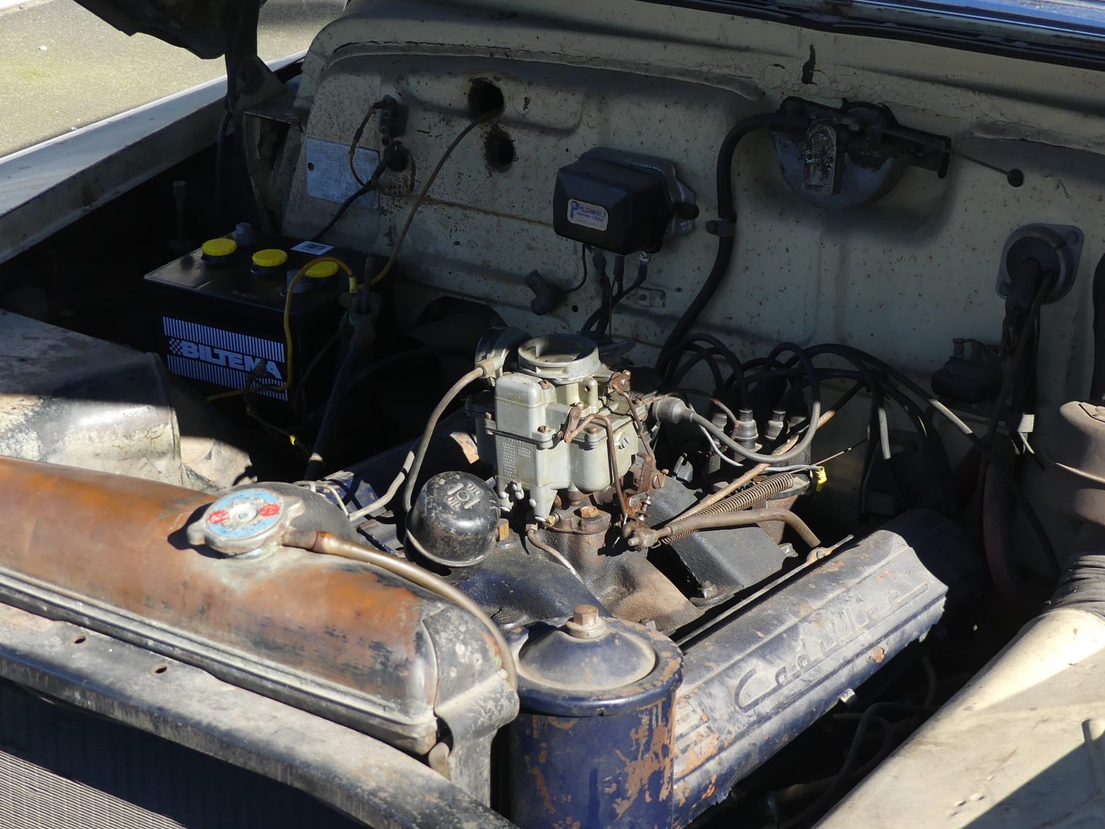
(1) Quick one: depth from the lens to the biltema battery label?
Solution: About 7.9 feet.
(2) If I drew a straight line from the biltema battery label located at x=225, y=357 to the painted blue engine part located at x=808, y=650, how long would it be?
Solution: About 2.7 feet.
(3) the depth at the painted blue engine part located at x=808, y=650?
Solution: About 6.4 feet.
